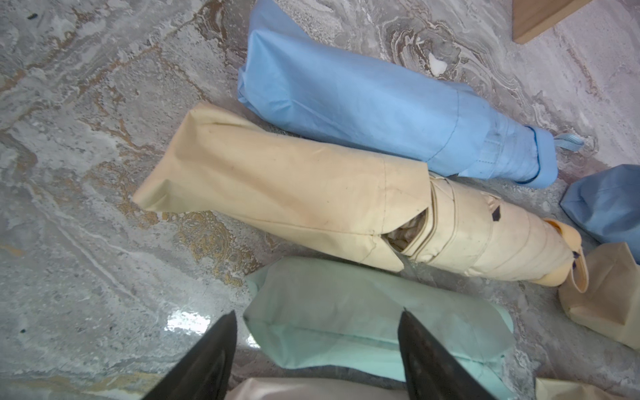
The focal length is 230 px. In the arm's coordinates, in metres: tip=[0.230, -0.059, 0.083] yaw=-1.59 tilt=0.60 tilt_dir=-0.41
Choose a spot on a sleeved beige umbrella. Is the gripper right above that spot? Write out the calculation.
Sleeved beige umbrella: pixel (363, 206)
Spot straight below the gripper: (307, 304)
Gap right in the image: about 0.035 m
Gap up in the image: about 0.049 m
Image right, in the arm's axes = (cos(yaw), sin(yaw)) = (cos(-1.59), sin(-1.59)) = (-0.019, -1.000)
Image up, in the arm's axes = (-sin(yaw), cos(yaw)) = (1.000, -0.019)
Move = gap right * image right + gap up * image up = 0.035 * (-0.019, -1.000) + 0.049 * (1.000, -0.019) = (0.048, -0.036) m
New position = tip + move = (0.230, -0.059) + (0.048, -0.036) = (0.278, -0.095) m
Length of the move = sqrt(0.048^2 + (-0.036)^2) = 0.060 m
Lined up (within 0.02 m)? 0.060 >= 0.02, so no
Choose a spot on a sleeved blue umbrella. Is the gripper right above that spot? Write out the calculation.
Sleeved blue umbrella: pixel (336, 96)
Spot straight below the gripper: (307, 304)
Gap right in the image: about 0.017 m
Gap up in the image: about 0.107 m
Image right, in the arm's axes = (cos(yaw), sin(yaw)) = (cos(-1.59), sin(-1.59)) = (-0.019, -1.000)
Image up, in the arm's axes = (-sin(yaw), cos(yaw)) = (1.000, -0.019)
Move = gap right * image right + gap up * image up = 0.017 * (-0.019, -1.000) + 0.107 * (1.000, -0.019) = (0.107, -0.019) m
New position = tip + move = (0.230, -0.059) + (0.107, -0.019) = (0.337, -0.078) m
Length of the move = sqrt(0.107^2 + (-0.019)^2) = 0.109 m
Lined up (within 0.02 m)? 0.109 >= 0.02, so no
